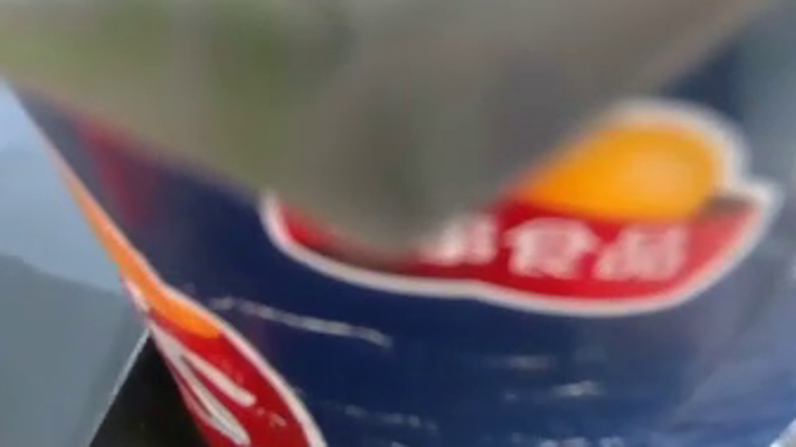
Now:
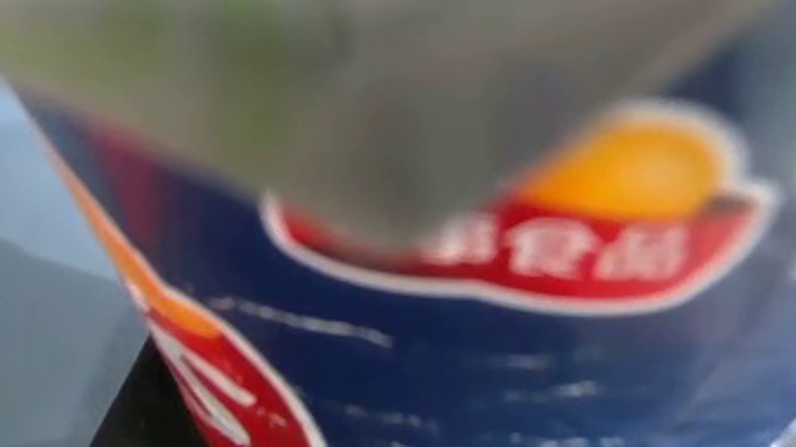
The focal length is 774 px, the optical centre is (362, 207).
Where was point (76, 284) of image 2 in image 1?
[89, 301]
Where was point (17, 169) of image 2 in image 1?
[30, 190]
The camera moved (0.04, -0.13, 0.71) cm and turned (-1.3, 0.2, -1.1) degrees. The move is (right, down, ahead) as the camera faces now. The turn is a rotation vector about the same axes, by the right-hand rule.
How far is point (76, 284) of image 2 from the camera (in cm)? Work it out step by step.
Match in image 1: (89, 301)
Lens distortion: small
Corrected for the turn = (89, 301) rotated by (1.3, -0.2, 1.1) degrees = (85, 278)
Parallax in x = 85 - 76 = 9 px, too small to triangulate
Estimated depth ≈ 24.4 cm
